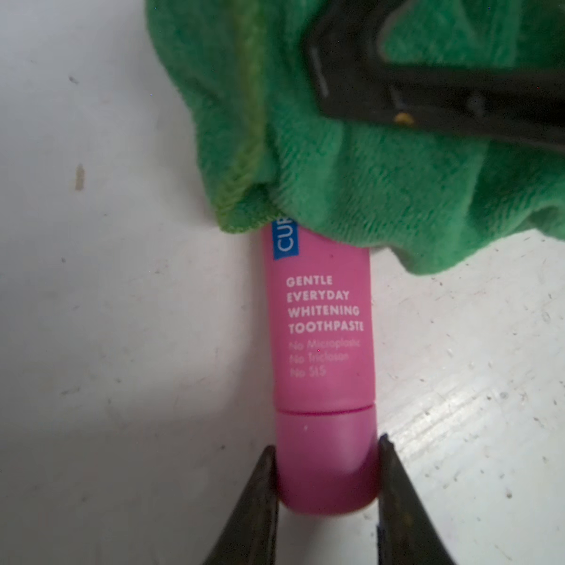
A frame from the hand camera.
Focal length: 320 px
Does reaching the green cloth seen at (429, 195) mean moving the hand left or right?
Right
move needed by the fingertips to reach the pink toothpaste tube seen at (319, 271), gripper frame
Left: 0.001 m, then up: 0.051 m, then forward: 0.014 m
What's the range from the camera to the green cloth seen at (429, 195)?
Approx. 0.064 m
In the end effector frame, what up/down move lines me up with the green cloth seen at (429, 195)?
Up: 0.073 m
